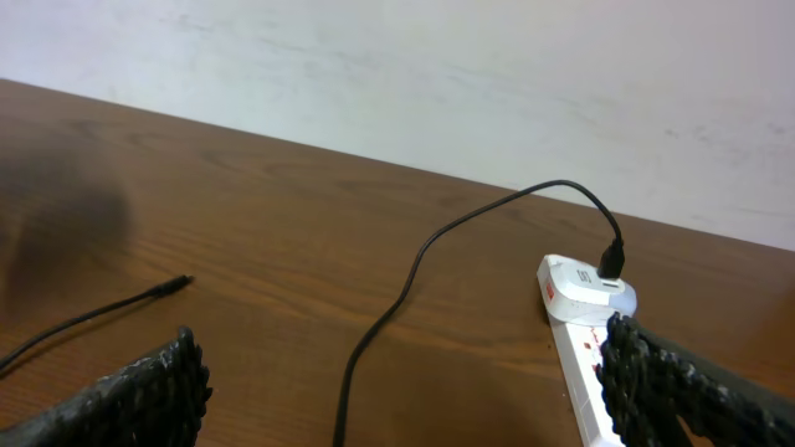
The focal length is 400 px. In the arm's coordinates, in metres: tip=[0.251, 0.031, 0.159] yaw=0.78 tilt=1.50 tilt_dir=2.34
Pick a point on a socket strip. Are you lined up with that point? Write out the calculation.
Socket strip: at (584, 324)
Where the gripper would land if lowered vertically: below the picture
Offset right in the picture ≈ 0.177 m
Offset up in the picture ≈ 0.186 m
Picture right, in the arm's axes = (cos(yaw), sin(yaw)) = (cos(0.78), sin(0.78)) = (0.711, 0.703)
Picture up, in the arm's axes = (-sin(yaw), cos(yaw)) = (-0.703, 0.711)
Move = offset right × picture right + offset up × picture up = 0.177 × (0.711, 0.703) + 0.186 × (-0.703, 0.711) = (-0.005, 0.257) m
New position = tip + move = (0.251, 0.031) + (-0.005, 0.257) = (0.246, 0.288) m
Distance to move = √((-0.005)² + 0.257²) = 0.257 m
Lined up (within 0.02 m)? 0.257 ≥ 0.02, so no
